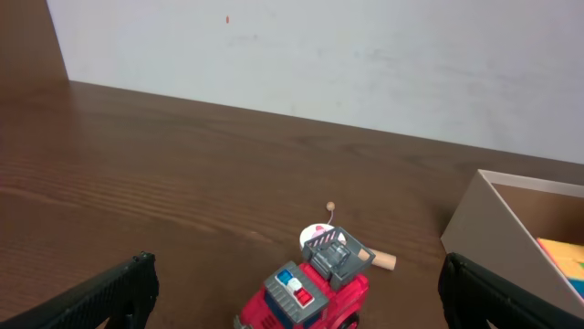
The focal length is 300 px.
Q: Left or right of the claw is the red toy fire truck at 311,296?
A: The answer is right.
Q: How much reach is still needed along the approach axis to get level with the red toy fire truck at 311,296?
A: The red toy fire truck at 311,296: 2.6 in.
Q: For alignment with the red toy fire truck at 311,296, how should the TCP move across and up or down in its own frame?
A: It's 0.5 in to the right and 3.6 in down.
